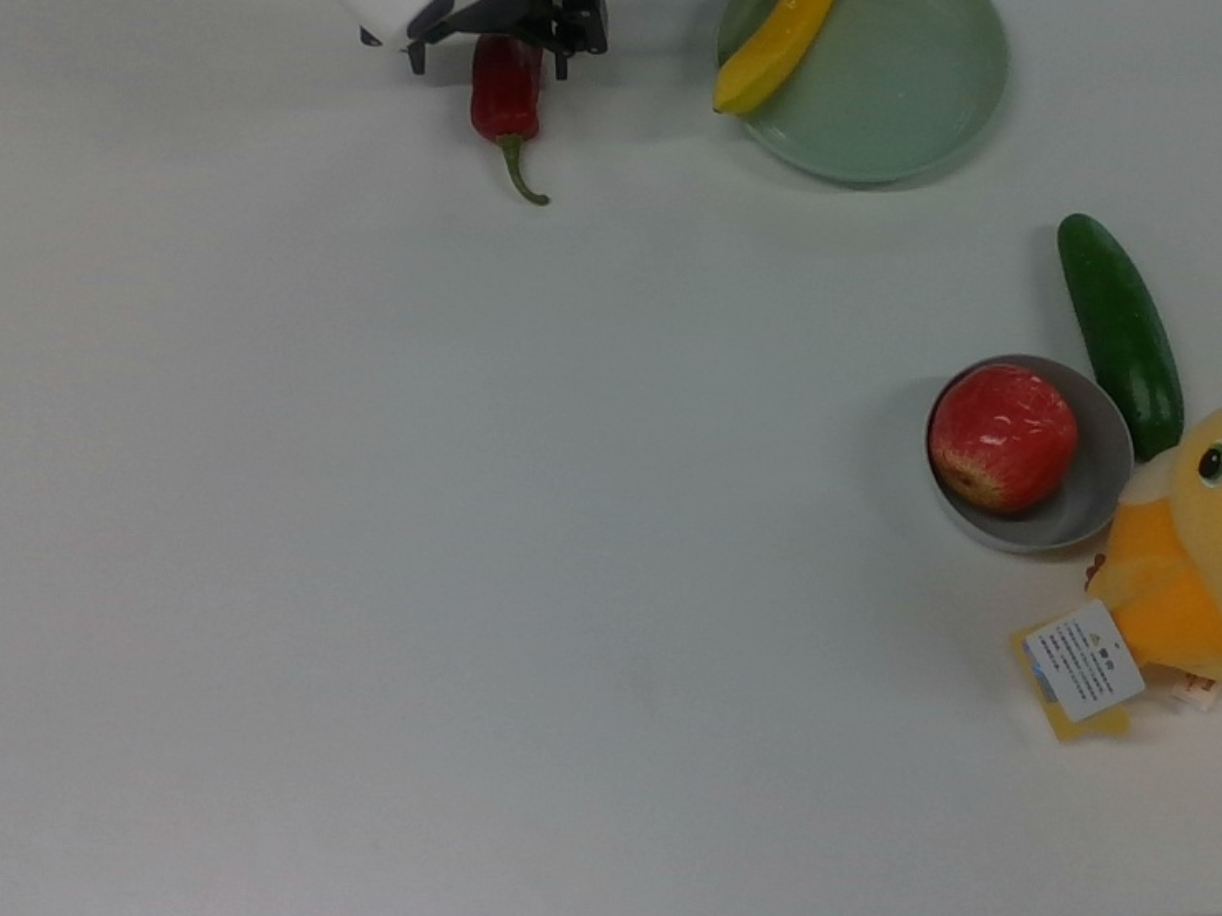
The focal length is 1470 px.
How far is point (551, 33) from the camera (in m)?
0.915
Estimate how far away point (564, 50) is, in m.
0.931
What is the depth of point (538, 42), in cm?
91.1
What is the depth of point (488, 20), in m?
0.843
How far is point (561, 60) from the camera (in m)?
0.947
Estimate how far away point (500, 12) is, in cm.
84.0
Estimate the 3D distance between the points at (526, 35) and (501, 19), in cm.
5.7
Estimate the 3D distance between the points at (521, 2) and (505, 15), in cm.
1.2
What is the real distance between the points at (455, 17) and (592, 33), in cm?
10.0
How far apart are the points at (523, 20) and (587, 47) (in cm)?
5.0
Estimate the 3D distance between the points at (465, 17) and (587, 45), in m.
0.106
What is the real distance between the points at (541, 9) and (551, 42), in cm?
3.5
